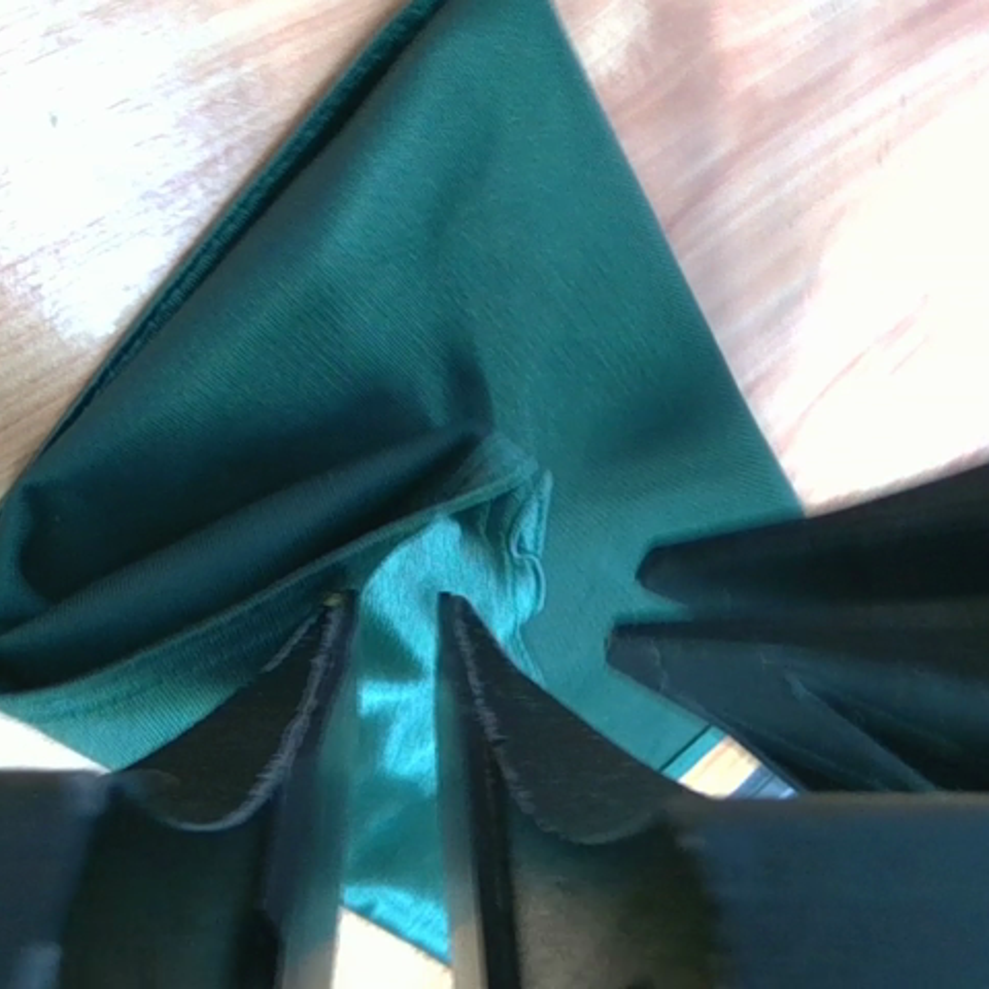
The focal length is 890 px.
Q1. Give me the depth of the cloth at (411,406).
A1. About 0.177 m.

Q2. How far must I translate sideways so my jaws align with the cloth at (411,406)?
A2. Right 0.002 m.

